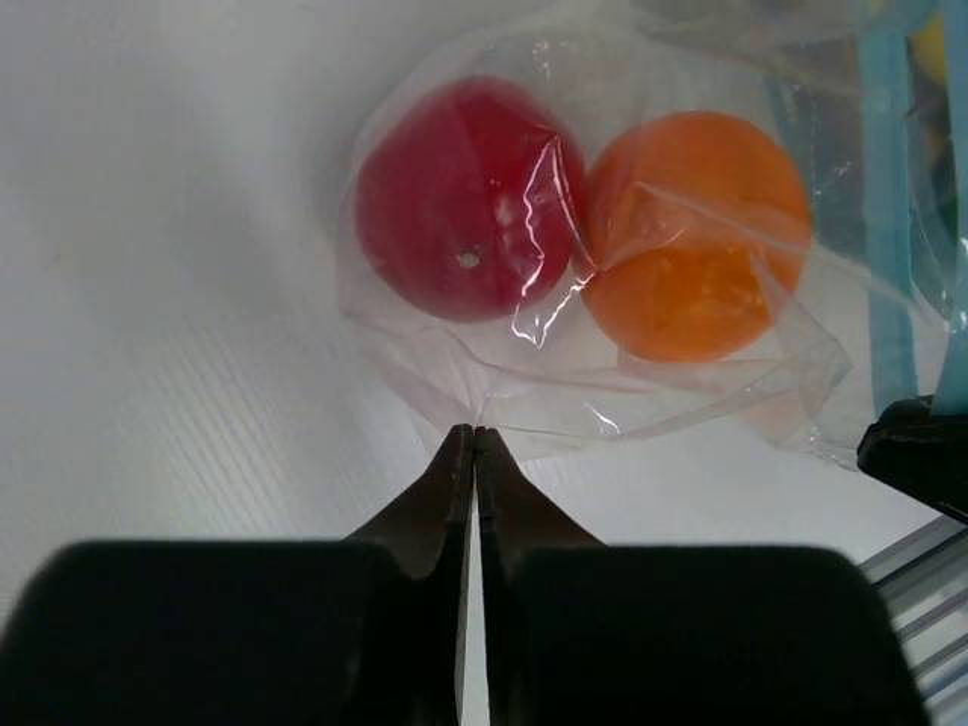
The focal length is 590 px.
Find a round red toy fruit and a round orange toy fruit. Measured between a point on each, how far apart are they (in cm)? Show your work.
Round red toy fruit: at (454, 197), depth ~ 16.7 cm
Round orange toy fruit: at (696, 227), depth ~ 18.3 cm
Offset across the image ~ 7.4 cm
Depth offset = 18.3 - 16.7 = 1.6 cm
Total distance = sqrt(offset across the image**2 + depth offset**2) = sqrt(7.4**2 + 1.6**2) = 7.6 cm
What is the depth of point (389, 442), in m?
0.252
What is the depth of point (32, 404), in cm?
21.6
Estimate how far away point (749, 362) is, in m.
0.287
